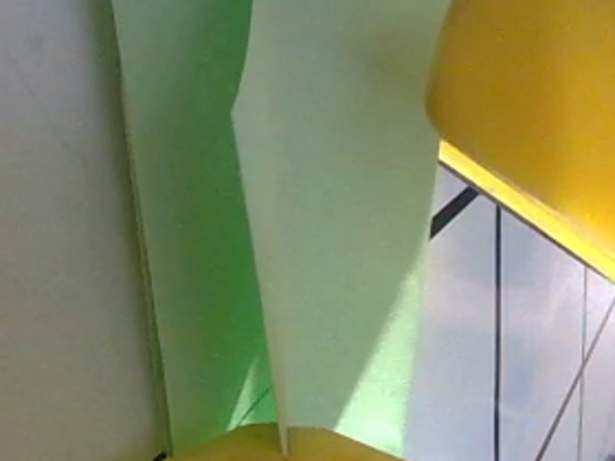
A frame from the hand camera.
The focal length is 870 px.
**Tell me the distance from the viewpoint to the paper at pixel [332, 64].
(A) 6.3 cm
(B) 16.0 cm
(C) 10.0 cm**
C

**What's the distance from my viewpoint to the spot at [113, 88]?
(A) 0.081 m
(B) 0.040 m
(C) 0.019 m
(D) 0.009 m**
A

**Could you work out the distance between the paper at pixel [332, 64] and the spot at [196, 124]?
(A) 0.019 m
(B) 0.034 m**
A

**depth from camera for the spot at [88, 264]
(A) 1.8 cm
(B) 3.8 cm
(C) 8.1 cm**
C

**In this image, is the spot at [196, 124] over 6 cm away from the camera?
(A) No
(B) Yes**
B

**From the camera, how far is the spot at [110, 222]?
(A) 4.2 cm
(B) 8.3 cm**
B

